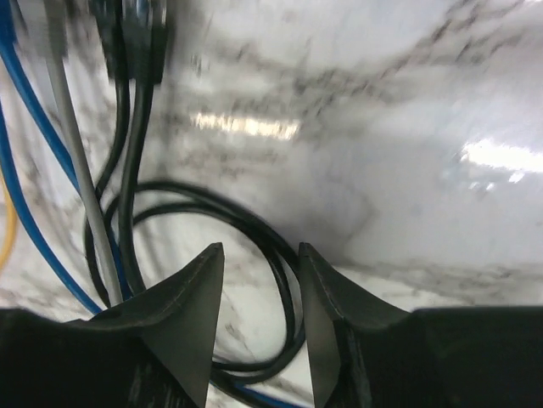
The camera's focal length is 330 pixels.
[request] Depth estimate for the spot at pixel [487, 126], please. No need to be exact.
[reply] 0.10 m or so.
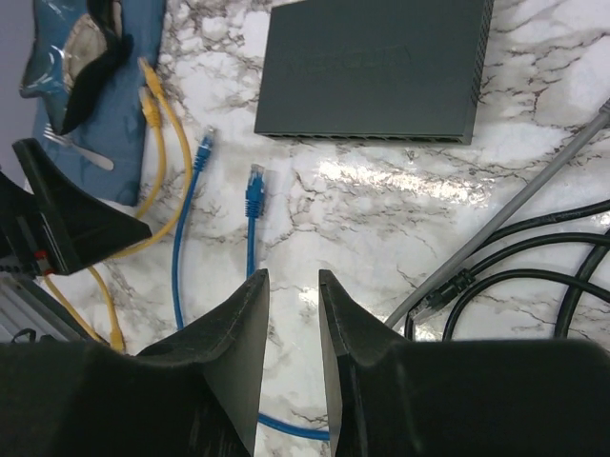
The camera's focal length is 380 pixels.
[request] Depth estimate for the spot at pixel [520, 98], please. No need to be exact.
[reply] 0.22 m or so.
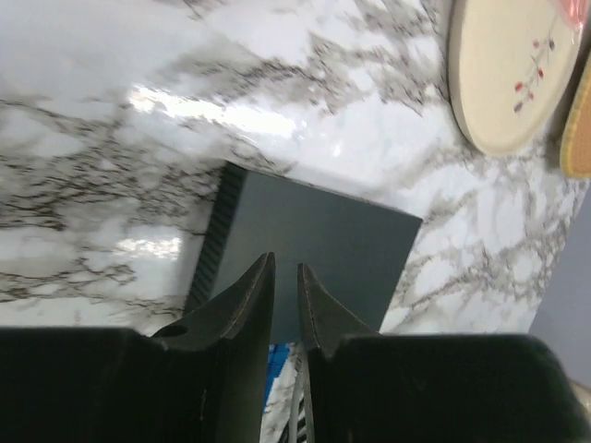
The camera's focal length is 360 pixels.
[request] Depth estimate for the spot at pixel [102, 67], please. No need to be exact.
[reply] 0.15 m or so.
